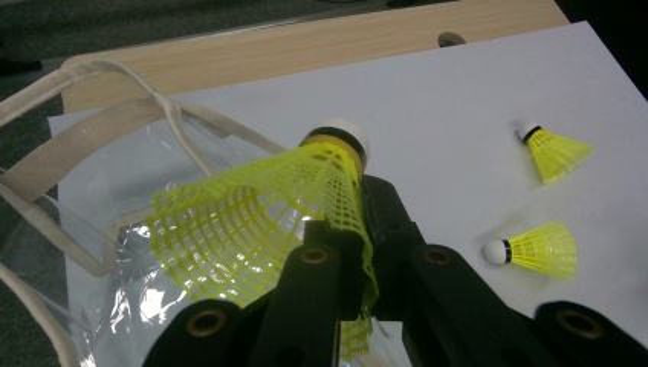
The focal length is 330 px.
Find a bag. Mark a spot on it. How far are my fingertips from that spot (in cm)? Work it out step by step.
Where the fingertips would meet: at (352, 205), depth ≈ 11.4 cm
Bag: at (153, 142), depth ≈ 37.1 cm
Forward = object depth − fingertip depth = 37.1 − 11.4 = 25.7 cm
Right of the fingertips ≈ -20.1 cm
Down from the fingertips ≈ -5.3 cm
Distance = √(forward² + right² + down²) = √(25.7² + (-20.1)² + (-5.3)²) = 33.1 cm
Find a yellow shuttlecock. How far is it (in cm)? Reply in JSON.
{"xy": [541, 250], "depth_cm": 34.9}
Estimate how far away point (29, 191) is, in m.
0.22
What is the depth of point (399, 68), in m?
0.46
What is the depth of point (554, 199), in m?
0.42
